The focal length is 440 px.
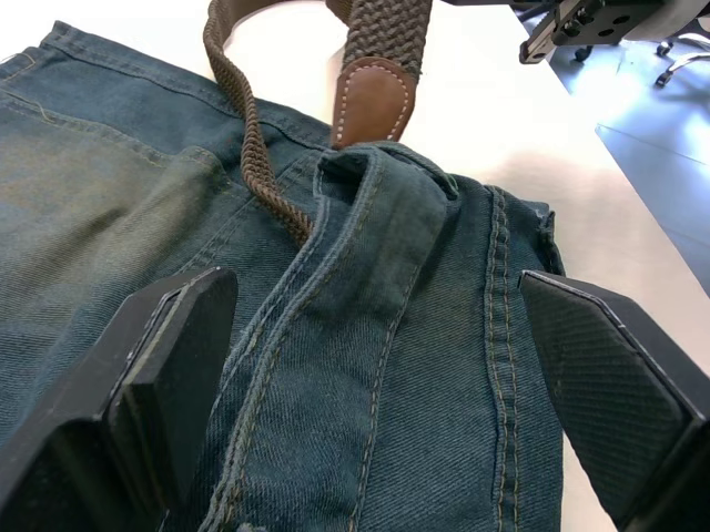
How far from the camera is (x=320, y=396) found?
0.426 ft

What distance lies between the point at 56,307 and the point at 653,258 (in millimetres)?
301

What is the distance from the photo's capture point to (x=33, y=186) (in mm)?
203

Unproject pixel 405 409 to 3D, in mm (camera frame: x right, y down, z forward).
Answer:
(18, 50, 150)

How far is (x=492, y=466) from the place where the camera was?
0.472 feet

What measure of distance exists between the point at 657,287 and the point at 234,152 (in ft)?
0.784

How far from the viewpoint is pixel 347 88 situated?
0.636 ft

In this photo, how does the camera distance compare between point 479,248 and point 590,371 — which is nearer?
point 590,371

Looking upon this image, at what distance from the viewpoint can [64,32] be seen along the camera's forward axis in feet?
0.903

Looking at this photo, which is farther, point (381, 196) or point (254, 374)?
point (381, 196)

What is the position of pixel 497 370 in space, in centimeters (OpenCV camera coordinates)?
(5.5, 4.1, 16.7)

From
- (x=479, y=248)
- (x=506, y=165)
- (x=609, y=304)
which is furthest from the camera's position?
(x=506, y=165)

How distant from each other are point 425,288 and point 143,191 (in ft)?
0.453

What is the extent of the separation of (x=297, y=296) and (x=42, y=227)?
0.130 m

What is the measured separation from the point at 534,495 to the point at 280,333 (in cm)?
9.8

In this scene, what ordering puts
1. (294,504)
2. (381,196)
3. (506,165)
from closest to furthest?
1. (294,504)
2. (381,196)
3. (506,165)

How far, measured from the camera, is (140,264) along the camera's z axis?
0.170 m

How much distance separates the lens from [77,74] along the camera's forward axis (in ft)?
0.858

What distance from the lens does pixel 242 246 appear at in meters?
0.187

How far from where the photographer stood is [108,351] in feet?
0.200

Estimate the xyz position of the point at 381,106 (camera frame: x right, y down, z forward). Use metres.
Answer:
(0.012, -0.070, 0.194)

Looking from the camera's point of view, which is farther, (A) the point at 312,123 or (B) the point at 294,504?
(A) the point at 312,123
